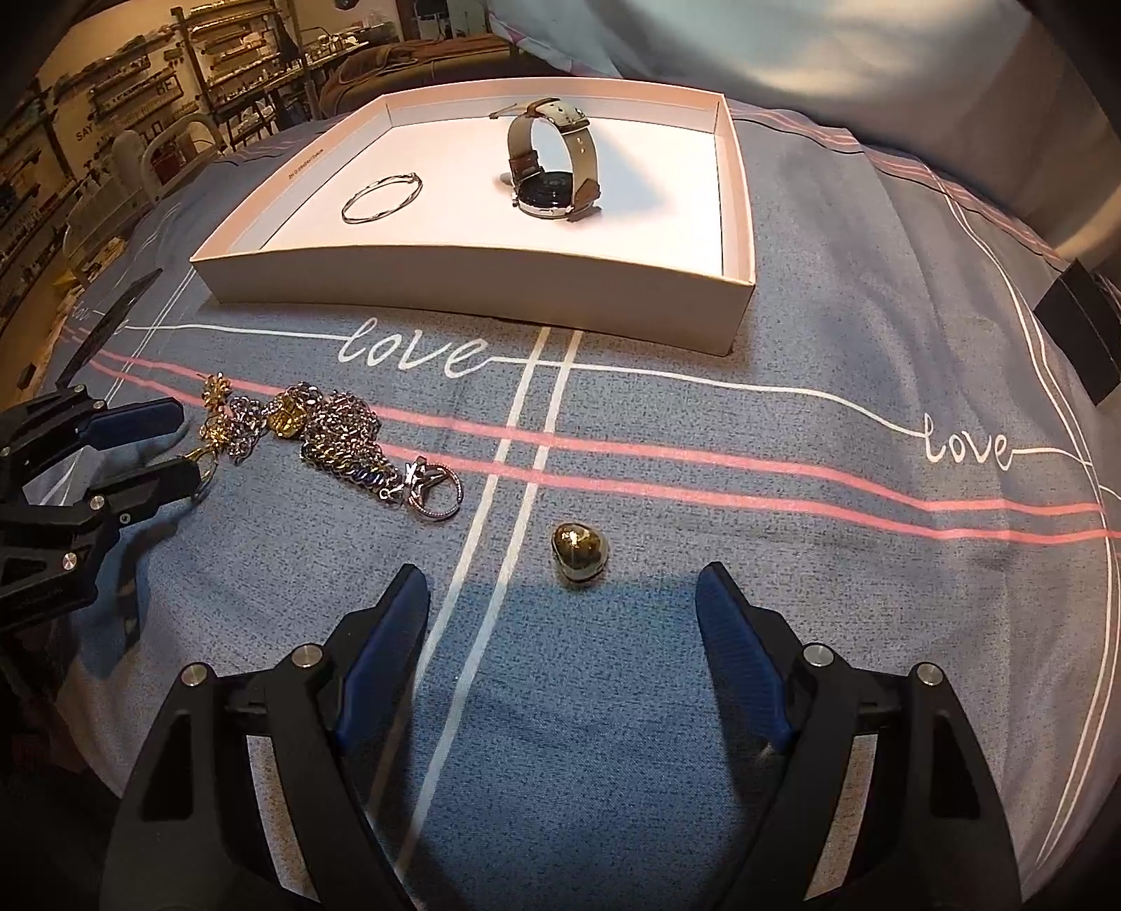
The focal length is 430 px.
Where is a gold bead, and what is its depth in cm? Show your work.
Pixel: (580, 551)
Edges: (553, 553), (608, 553)
Apparent size = 608 − 553 = 55 px
True size ≈ 1.5 cm
Depth = focal length × true size / apparent size = 430 × 1.5 / 55 = 11.7 cm
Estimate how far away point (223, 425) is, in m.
0.147
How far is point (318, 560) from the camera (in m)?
0.121
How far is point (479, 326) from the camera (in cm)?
16.6
